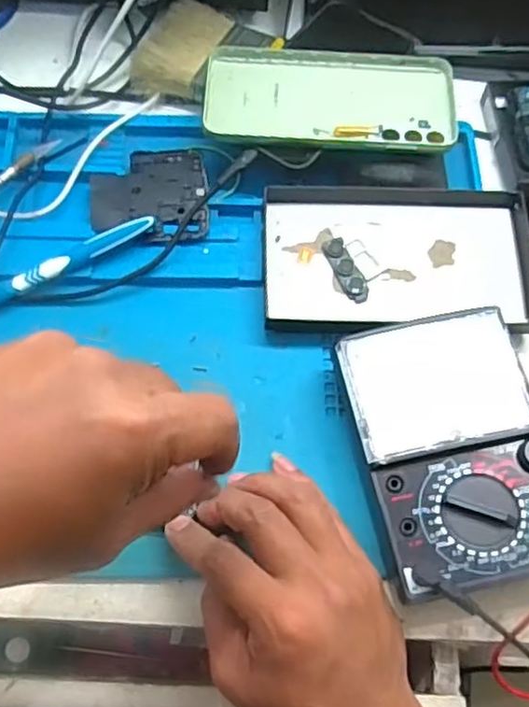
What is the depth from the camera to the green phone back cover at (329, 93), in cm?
44.3
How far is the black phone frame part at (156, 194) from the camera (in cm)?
43.8
